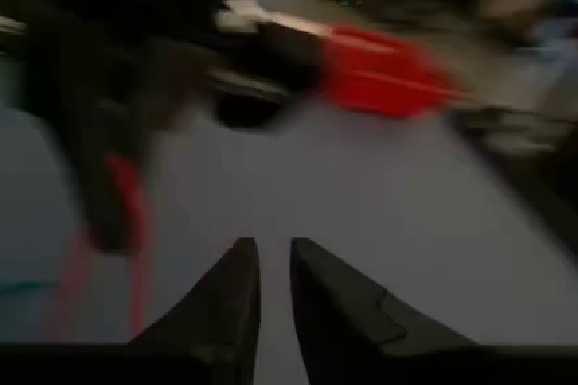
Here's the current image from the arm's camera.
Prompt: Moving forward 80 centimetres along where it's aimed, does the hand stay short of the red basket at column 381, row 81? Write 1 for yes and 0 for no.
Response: 0

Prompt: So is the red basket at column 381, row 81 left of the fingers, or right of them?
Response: Right

